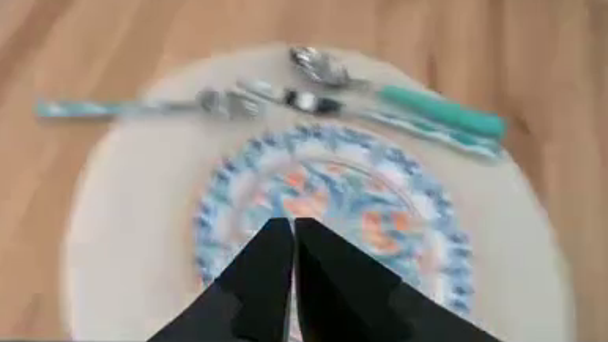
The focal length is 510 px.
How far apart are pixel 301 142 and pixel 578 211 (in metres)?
0.242

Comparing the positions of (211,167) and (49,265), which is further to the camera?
(211,167)

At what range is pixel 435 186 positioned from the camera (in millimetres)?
410

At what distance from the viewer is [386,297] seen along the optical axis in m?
0.072

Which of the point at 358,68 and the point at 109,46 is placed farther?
the point at 358,68

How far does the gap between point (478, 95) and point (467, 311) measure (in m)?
0.216

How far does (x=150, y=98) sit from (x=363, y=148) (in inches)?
7.04

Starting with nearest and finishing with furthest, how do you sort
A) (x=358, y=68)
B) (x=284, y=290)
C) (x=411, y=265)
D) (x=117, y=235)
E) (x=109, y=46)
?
(x=284, y=290)
(x=117, y=235)
(x=411, y=265)
(x=109, y=46)
(x=358, y=68)

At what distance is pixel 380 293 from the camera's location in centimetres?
7.3

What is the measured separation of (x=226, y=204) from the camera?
1.211ft

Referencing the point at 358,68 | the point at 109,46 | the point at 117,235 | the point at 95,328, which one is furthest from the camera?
the point at 358,68

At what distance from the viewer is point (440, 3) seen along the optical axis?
548 mm

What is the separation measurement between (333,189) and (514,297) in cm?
15.4

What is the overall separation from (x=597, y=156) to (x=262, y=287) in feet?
1.628

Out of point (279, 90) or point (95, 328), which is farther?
point (279, 90)

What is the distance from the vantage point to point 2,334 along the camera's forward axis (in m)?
0.304

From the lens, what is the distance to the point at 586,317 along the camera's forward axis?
1.330 feet

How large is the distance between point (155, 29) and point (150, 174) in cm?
15.1

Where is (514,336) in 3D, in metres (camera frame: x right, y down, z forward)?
(0.147, 0.117, 0.381)

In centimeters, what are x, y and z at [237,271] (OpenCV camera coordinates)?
(-1.0, 1.5, 7.8)

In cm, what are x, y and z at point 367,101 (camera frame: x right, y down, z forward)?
(5.5, -6.1, 45.6)

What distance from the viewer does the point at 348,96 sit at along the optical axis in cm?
45.5

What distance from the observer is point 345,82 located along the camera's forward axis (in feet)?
1.513
